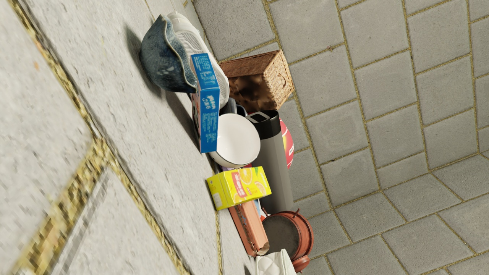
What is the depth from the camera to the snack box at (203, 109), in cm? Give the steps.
Opposite edges: (205, 53), (205, 153)
Physical size across the view ≈ 16.9 cm
Apparent size = 153 - 53 = 100 px
Focal length ≈ 350 px
Distance from the camera = focal length × physical size / apparent size = 350 × 16.9 / 100 = 59.1 cm
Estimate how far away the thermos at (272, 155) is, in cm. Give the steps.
Opposite edges: (260, 111), (277, 212)
Physical size across the view ≈ 23.9 cm
Apparent size = √((277 - 260)² + (212 - 111)²) = 102 px
Distance from the camera = focal length × physical size / apparent size = 350 × 23.9 / 102 = 82.0 cm
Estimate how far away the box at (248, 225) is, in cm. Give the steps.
Opposite edges: (242, 203), (262, 255)
Physical size across the view ≈ 11.1 cm
Apparent size = √((262 - 242)² + (255 - 203)²) = 56 px
Distance from the camera = focal length × physical size / apparent size = 350 × 11.1 / 56 = 69.4 cm
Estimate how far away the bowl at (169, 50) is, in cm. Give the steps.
Opposite edges: (159, 15), (192, 93)
Physical size across the view ≈ 11.6 cm
Apparent size = √((192 - 159)² + (93 - 15)²) = 85 px
Distance from the camera = focal length × physical size / apparent size = 350 × 11.6 / 85 = 47.8 cm
